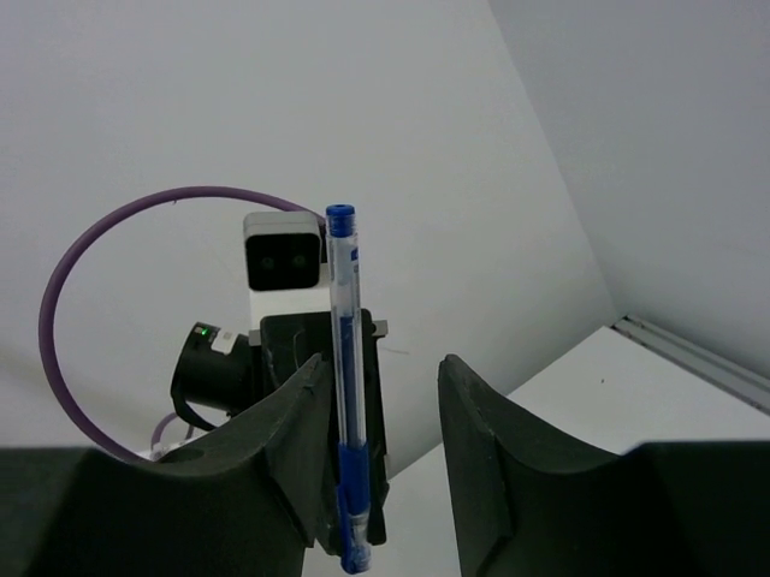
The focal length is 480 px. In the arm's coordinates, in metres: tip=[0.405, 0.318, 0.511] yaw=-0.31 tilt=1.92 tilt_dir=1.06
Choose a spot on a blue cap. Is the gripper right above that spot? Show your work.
Blue cap: pixel (341, 215)
Where the gripper would land: (384, 362)
Gap right in the picture ≈ 0.015 m (measured parallel to the ground, though from here the point appears left of the landing spot)
Gap up in the picture ≈ -0.005 m (measured parallel to the ground, though from here the point appears above the landing spot)
Picture right, in the arm's axes = (cos(yaw), sin(yaw)) = (cos(-0.31), sin(-0.31)) = (0.952, -0.305)
Picture up, in the arm's axes = (-sin(yaw), cos(yaw)) = (0.305, 0.952)
Move = gap right × picture right + gap up × picture up = 0.015 × (0.952, -0.305) + (-0.005) × (0.305, 0.952) = (0.013, -0.009) m
Target = tip + move = (0.405, 0.318) + (0.013, -0.009) = (0.418, 0.309) m
Length of the move = √(0.013² + (-0.009)²) = 0.016 m
Lined up (within 0.02 m)? 0.016 < 0.02, so yes
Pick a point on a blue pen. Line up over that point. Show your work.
Blue pen: pixel (354, 498)
Where the gripper would land: (384, 362)
Gap right in the picture ≈ -0.036 m
Gap up in the picture ≈ -0.005 m
Picture right, in the arm's axes = (cos(yaw), sin(yaw)) = (cos(-0.31), sin(-0.31)) = (0.952, -0.305)
Picture up, in the arm's axes = (-sin(yaw), cos(yaw)) = (0.305, 0.952)
Move = gap right × picture right + gap up × picture up = -0.036 × (0.952, -0.305) + (-0.005) × (0.305, 0.952) = (-0.036, 0.006) m
Target = tip + move = (0.405, 0.318) + (-0.036, 0.006) = (0.369, 0.324) m
Length of the move = √((-0.036)² + 0.006²) = 0.036 m
Lined up already (within 0.02 m)? 0.036 ≥ 0.02, so no
